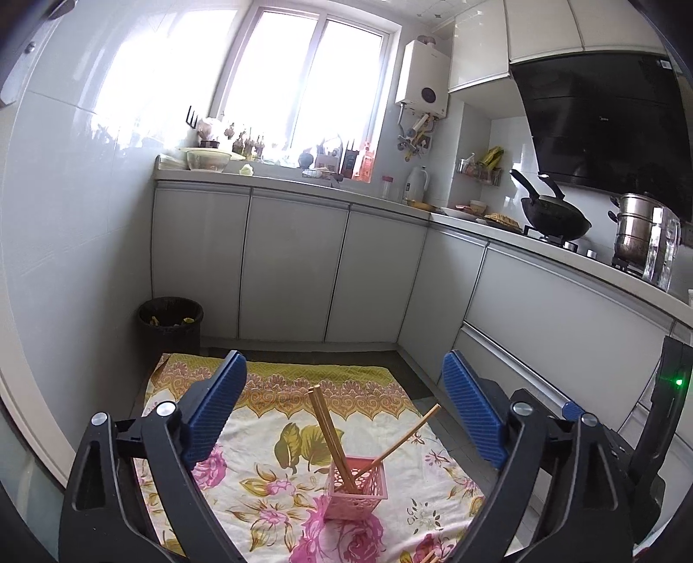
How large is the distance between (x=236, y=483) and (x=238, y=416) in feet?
0.514

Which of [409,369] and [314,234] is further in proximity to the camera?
[409,369]

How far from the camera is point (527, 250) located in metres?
0.700

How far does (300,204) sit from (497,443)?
1.038 m

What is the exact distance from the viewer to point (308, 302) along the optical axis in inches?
46.05

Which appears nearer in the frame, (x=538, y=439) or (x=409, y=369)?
(x=538, y=439)

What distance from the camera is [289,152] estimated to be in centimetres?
149.9

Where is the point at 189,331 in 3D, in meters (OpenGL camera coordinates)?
(-0.517, -0.157, -0.763)

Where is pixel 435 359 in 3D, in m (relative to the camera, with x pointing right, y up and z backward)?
(0.394, -0.338, -1.115)

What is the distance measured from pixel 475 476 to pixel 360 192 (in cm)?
160.6

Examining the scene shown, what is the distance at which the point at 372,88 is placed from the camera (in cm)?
150.6

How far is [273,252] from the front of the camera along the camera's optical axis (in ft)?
3.411

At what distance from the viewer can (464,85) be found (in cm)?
109.6

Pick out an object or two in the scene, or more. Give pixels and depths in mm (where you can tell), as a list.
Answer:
- floral cloth (260, 485): 328 mm
- wok (557, 219): 741 mm
- pink lattice utensil holder (357, 490): 318 mm
- steel pot (637, 230)
- black waste bin (171, 321)

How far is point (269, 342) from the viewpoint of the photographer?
117.9cm

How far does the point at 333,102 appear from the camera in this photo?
1485 mm

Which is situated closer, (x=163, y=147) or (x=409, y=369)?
(x=163, y=147)

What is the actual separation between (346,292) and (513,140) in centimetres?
139.4
